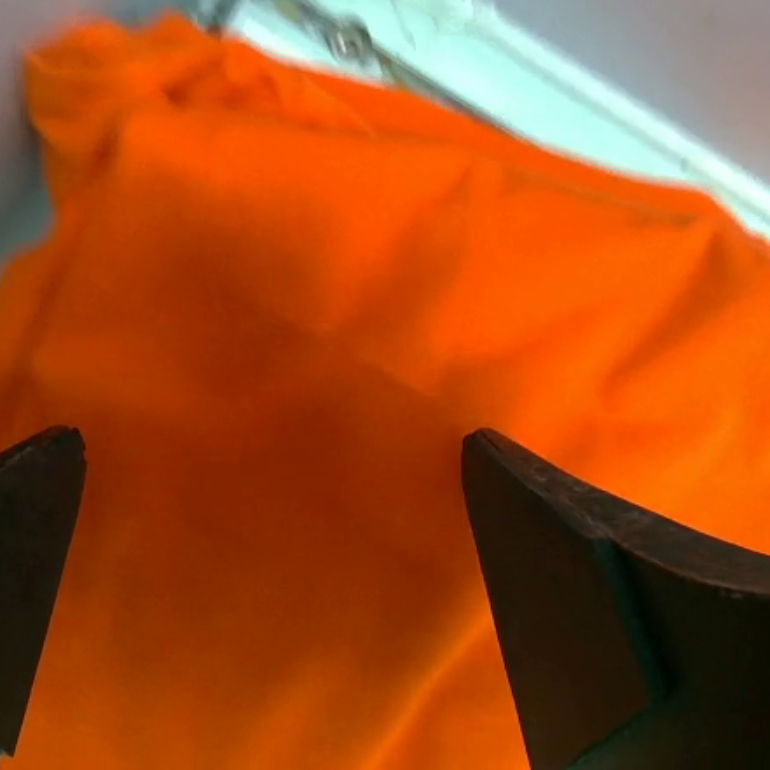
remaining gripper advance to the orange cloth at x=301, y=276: 2.8 cm
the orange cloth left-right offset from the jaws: 0.6 cm right
